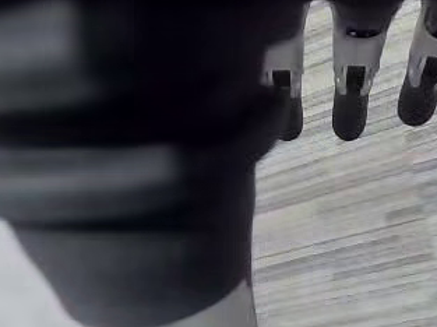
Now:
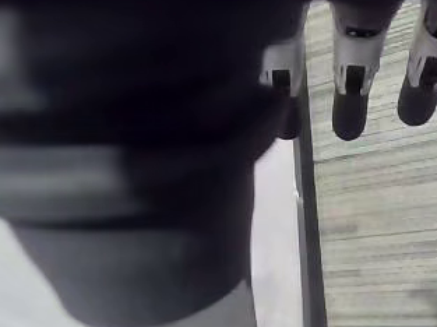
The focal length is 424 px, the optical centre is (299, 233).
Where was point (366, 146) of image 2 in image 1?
hidden
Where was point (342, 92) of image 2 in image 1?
on the gripper
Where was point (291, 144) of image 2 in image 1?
hidden
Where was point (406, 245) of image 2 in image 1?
hidden
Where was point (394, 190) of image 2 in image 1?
hidden
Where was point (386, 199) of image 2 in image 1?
hidden
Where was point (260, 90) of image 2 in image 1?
on the gripper
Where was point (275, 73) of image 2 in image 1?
on the gripper
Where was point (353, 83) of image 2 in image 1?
on the gripper
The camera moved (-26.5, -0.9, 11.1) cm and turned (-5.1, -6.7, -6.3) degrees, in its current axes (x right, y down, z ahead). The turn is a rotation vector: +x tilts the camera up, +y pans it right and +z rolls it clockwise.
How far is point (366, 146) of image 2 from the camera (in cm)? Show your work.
In image 1: hidden, so can't triangulate
Depth ≈ 69.3 cm
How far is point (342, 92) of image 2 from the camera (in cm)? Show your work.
In image 1: it moves with the camera, so can't triangulate
Depth ≈ 17.5 cm
